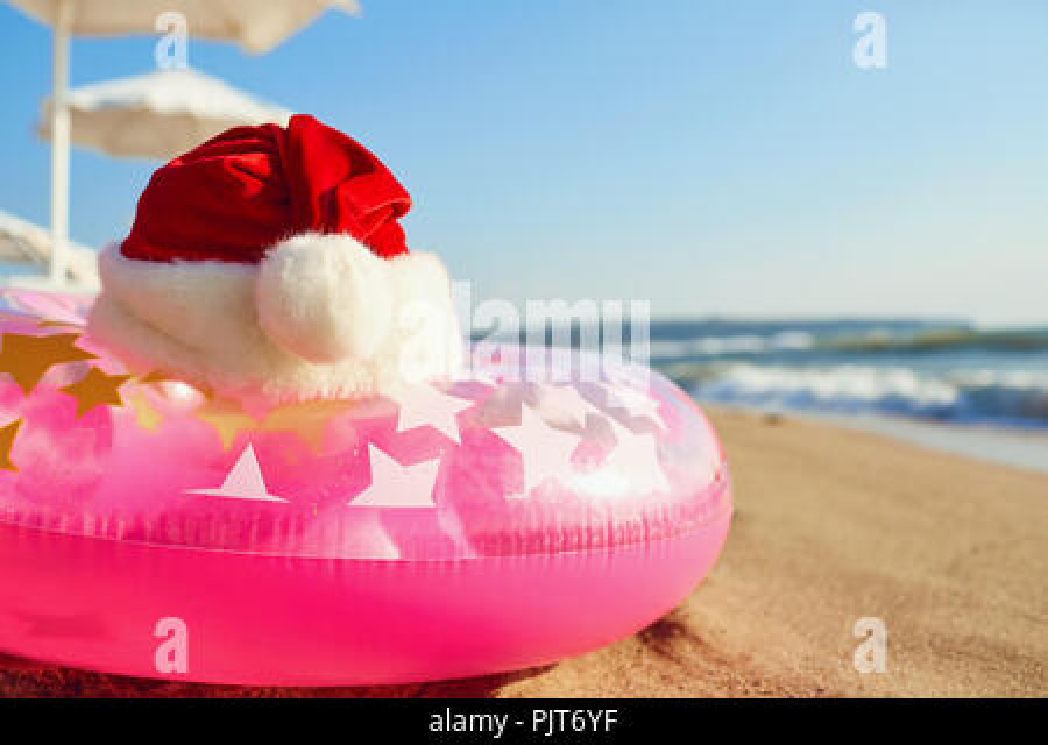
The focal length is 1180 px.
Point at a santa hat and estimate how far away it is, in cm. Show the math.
Location: (278, 271)
Opposite edges: (105, 252), (450, 299)
Span in pixels = √((450 − 105)² + (299 − 252)²) = 348 px
Physical span ≈ 26.7 cm
Depth = focal length × physical span ÷ span in pixels = 1180 × 26.7 ÷ 348 = 90.5 cm
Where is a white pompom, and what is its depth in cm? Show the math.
Location: (324, 299)
Opposite edges: (259, 271), (390, 324)
Span in pixels = √((390 − 259)² + (324 − 271)²) = 141 px
Physical span ≈ 10.1 cm
Depth = focal length × physical span ÷ span in pixels = 1180 × 10.1 ÷ 141 = 84.5 cm
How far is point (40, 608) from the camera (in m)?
0.861
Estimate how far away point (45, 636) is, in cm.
87.5
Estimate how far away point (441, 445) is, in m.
0.894
